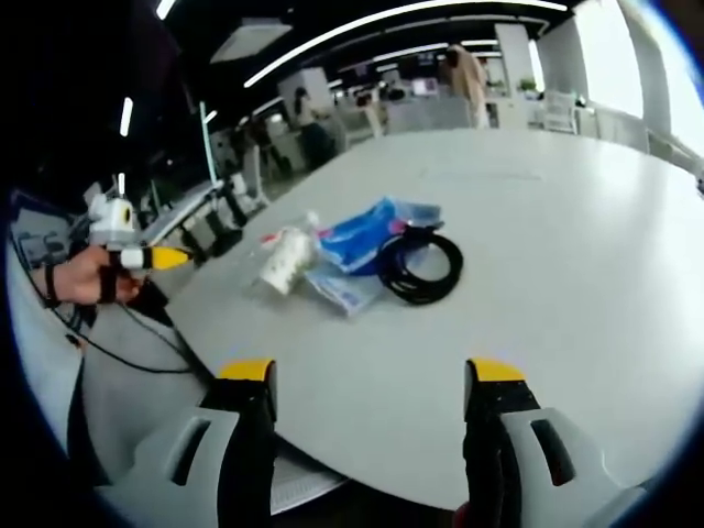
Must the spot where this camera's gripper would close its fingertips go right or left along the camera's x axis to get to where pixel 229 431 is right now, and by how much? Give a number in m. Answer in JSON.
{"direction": "left", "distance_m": 0.052}

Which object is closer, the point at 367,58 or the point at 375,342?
the point at 375,342

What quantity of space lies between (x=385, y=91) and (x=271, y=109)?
2.17 meters

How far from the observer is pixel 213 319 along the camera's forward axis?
1.042 ft

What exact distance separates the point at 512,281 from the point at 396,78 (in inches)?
140.57

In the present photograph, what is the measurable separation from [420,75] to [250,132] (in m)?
3.29

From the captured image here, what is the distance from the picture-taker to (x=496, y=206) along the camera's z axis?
0.34 m

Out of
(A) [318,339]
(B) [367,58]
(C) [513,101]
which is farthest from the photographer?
(B) [367,58]

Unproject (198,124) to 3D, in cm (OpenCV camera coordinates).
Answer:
(-45.2, -36.6, 44.4)

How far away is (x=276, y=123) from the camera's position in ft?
11.93

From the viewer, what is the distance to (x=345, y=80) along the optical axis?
287.9 centimetres

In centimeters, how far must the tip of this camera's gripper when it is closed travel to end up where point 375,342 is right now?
9.9

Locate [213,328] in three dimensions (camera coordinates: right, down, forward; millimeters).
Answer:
(-235, 111, 301)

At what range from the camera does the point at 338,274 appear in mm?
306

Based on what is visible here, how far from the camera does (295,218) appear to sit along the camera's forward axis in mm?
523

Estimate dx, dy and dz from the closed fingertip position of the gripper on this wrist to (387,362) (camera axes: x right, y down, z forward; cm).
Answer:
(1.2, 4.2, 7.4)

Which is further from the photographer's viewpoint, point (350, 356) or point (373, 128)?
point (373, 128)

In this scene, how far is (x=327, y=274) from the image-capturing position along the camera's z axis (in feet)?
1.00

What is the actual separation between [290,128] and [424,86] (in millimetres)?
2429

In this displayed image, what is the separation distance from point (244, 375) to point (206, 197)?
1.912ft

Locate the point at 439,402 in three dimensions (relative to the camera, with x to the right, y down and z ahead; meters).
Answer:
(0.063, 0.118, 0.157)

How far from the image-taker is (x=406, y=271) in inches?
10.30

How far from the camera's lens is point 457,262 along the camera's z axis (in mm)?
257

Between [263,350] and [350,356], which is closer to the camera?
[350,356]

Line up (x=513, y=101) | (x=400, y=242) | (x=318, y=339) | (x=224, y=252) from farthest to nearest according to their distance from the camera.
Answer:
(x=513, y=101)
(x=224, y=252)
(x=400, y=242)
(x=318, y=339)

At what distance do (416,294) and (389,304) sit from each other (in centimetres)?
3.3

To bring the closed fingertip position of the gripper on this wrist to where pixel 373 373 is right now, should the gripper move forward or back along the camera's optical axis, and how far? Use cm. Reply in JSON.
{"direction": "forward", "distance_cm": 6.9}
